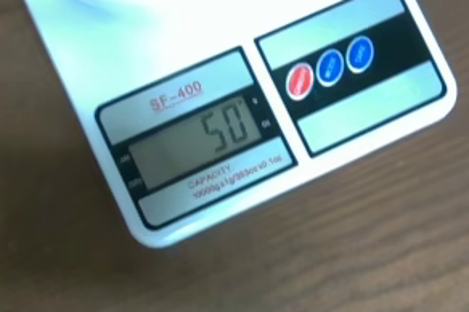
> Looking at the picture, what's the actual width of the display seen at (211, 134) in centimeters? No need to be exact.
2 centimeters
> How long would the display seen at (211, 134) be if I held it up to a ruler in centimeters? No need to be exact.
5 centimeters
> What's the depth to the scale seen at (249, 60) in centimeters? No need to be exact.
22 centimeters
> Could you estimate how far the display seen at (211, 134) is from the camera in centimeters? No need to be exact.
21 centimeters
